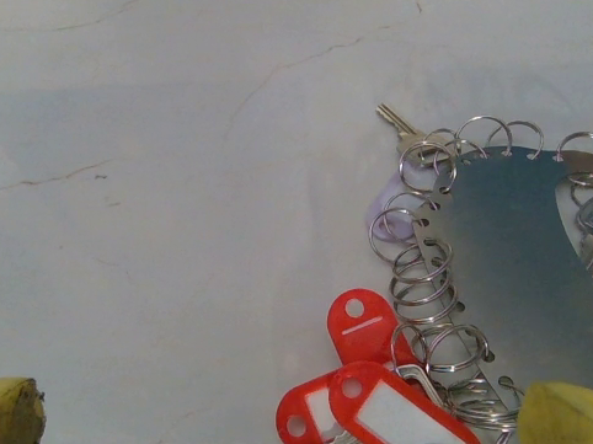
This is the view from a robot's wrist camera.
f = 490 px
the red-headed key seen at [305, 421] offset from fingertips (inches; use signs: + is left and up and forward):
(0, -2, 1)
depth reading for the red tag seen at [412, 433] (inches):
5
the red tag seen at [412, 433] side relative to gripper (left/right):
right
